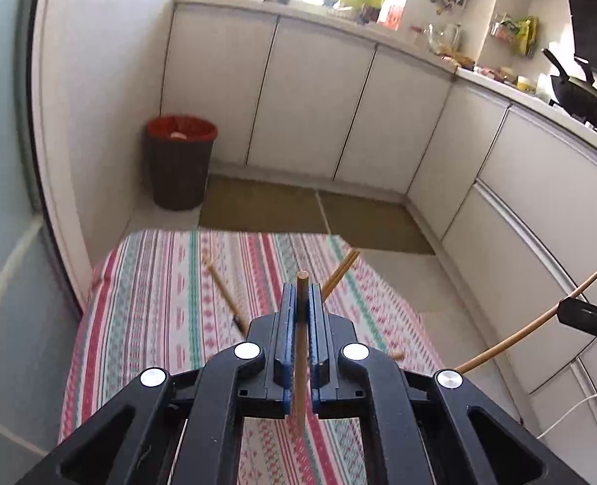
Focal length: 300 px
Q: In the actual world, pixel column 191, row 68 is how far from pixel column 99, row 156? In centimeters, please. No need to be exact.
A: around 58 centimeters
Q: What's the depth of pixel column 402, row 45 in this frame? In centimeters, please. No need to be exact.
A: around 97 centimeters
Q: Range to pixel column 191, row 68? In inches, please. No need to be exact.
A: around 38 inches
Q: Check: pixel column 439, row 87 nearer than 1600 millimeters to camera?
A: yes
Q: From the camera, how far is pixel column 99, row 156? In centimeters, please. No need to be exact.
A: around 62 centimeters
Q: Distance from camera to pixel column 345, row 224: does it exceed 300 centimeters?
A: no
